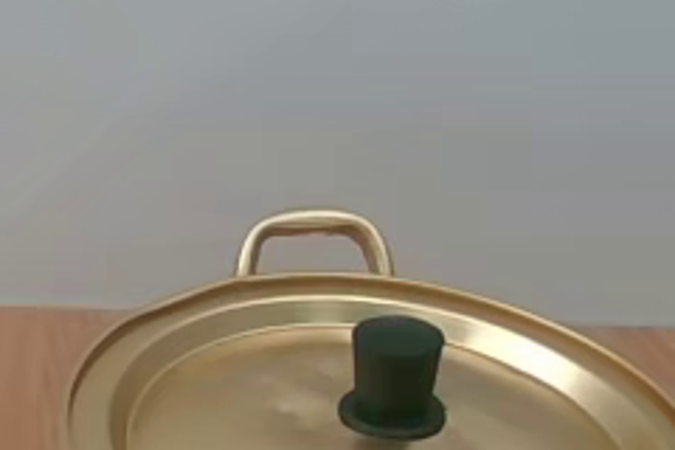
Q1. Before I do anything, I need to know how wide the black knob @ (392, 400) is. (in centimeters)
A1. 2.0 centimeters

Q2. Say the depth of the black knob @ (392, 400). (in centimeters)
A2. 27.9 centimeters

